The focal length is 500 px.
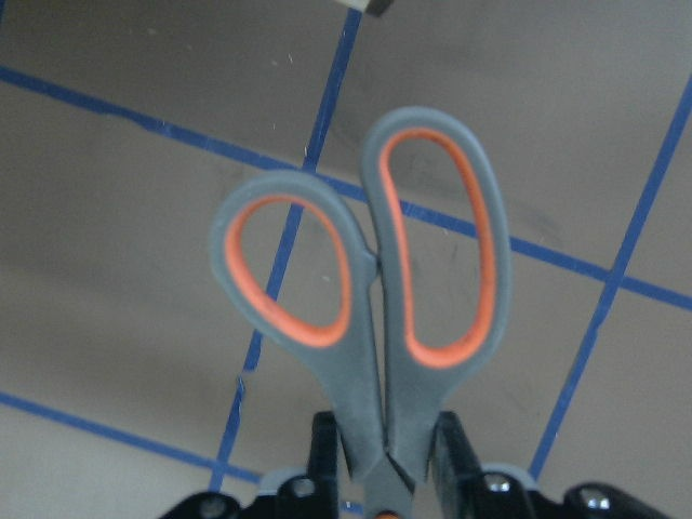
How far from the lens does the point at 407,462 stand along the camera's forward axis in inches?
5.91

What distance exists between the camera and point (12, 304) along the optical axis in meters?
0.381

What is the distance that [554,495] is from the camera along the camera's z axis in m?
0.401

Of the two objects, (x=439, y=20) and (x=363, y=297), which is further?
(x=439, y=20)

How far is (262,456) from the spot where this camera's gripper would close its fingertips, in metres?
0.271

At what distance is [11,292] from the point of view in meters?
0.379

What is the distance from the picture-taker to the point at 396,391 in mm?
145

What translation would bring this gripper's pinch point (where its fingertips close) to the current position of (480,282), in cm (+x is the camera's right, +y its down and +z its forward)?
(8.5, -4.2, 20.6)

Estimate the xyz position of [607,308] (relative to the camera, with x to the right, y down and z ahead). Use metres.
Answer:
(0.194, 0.035, 0.374)

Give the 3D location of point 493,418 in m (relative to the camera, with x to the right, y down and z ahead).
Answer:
(0.114, 0.123, 0.391)

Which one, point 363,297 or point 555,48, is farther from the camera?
point 555,48

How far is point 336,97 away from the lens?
35.1 centimetres

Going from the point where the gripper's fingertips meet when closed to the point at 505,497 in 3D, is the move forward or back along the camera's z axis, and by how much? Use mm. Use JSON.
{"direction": "back", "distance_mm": 53}

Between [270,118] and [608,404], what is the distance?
13.13 inches

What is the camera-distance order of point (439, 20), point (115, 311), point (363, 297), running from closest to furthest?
point (363, 297)
point (439, 20)
point (115, 311)

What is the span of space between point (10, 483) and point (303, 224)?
324mm

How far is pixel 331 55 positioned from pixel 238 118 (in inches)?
3.07

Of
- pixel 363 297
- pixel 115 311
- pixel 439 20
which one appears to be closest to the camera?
pixel 363 297

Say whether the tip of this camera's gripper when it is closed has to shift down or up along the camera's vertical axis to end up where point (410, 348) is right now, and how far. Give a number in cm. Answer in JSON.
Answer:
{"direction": "up", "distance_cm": 3.2}

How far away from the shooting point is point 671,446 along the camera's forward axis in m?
0.392

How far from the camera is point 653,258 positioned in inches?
14.43

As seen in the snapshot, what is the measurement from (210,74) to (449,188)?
0.186 metres

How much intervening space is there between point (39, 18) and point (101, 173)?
0.111 meters

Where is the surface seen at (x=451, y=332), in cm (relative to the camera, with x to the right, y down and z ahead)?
(7.8, 5.4, 37.9)

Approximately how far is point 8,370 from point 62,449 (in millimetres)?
76

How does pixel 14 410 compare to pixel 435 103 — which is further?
pixel 14 410

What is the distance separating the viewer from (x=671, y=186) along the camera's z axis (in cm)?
35.7
